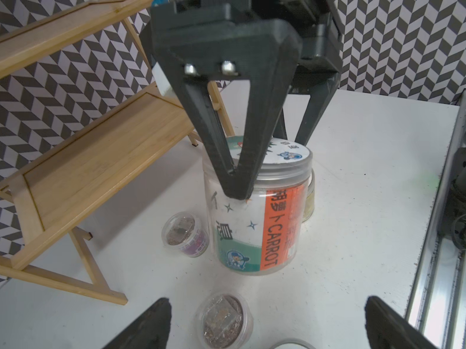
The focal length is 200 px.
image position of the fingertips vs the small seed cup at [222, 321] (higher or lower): higher
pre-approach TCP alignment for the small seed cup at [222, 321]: 4.4 centimetres left / 16.8 centimetres down
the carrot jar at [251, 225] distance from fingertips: 4.2 centimetres
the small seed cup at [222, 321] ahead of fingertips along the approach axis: 9.2 centimetres
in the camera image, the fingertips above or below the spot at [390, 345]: above
